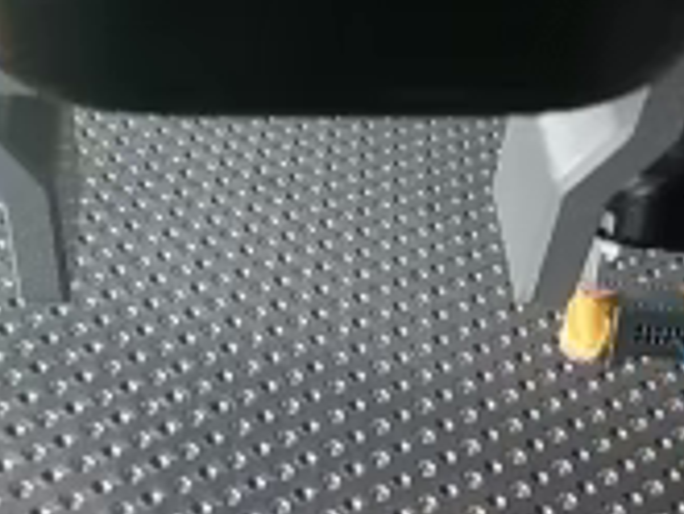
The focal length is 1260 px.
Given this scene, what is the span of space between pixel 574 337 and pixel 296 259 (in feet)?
0.55

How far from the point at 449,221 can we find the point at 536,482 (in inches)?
7.66

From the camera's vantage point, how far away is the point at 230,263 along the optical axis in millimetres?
629

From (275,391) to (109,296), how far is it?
93mm

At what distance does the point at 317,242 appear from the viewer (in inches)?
25.99

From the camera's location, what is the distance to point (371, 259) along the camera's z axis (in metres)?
0.66

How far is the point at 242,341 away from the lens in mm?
581

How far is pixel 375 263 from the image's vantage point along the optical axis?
2.160 ft

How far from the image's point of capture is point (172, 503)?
1.611 feet

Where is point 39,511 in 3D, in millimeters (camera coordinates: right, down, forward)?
(-115, 97, 473)

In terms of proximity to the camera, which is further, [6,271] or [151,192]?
[151,192]

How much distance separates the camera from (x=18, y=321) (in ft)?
1.82

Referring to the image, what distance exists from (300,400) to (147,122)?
9.22 inches

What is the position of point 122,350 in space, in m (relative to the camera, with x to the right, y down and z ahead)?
(-0.098, 0.042, 0.556)

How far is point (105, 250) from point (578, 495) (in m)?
0.25

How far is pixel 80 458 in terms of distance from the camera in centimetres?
49.9

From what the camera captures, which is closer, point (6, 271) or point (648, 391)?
point (6, 271)

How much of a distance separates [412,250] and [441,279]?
2.6cm

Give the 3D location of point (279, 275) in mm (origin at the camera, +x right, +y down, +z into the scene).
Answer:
(-31, 9, 630)

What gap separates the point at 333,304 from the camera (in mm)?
621
